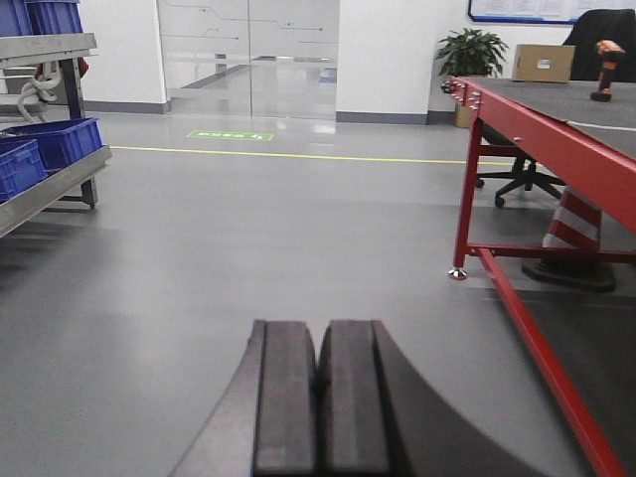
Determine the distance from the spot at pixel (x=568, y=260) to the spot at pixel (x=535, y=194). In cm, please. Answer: It's about 107.5 cm.
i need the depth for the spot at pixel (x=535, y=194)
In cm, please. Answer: Depth: 307.4 cm.
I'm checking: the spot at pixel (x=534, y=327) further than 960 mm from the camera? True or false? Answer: True.
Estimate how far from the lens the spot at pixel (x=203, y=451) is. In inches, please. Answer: Approximately 3.1 in.
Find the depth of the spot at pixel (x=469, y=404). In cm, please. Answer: Its depth is about 137.9 cm.
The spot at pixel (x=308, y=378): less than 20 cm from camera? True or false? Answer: True.
